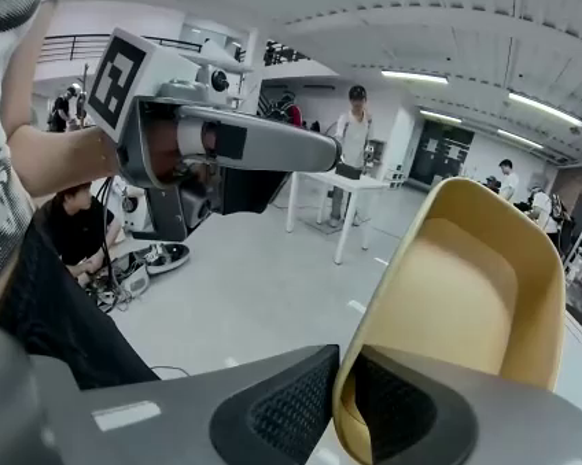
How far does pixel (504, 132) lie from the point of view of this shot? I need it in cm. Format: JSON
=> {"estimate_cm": 317.7}
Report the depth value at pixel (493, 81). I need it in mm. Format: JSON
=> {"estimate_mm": 2059}
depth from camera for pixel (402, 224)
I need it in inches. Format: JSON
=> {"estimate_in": 124.2}
